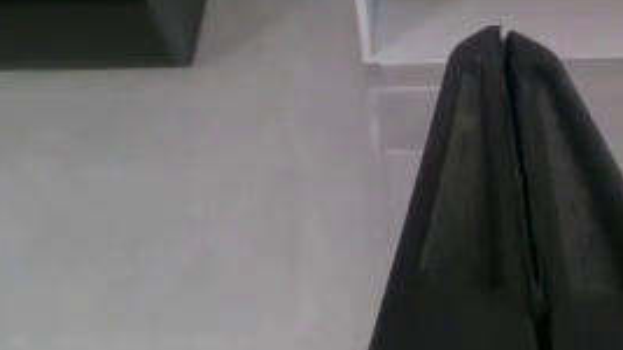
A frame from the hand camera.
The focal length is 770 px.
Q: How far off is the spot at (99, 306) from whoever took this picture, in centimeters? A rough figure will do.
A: About 67 cm from the camera.
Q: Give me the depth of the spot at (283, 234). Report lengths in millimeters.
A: Roughly 682 mm.
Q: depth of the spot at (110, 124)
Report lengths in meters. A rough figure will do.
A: Around 0.76 m.
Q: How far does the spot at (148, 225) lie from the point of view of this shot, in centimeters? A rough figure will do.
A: Somewhere near 71 cm.
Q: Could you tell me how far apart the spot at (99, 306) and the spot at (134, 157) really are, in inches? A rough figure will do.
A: Looks like 6 in.
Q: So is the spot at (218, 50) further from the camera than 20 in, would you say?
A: yes
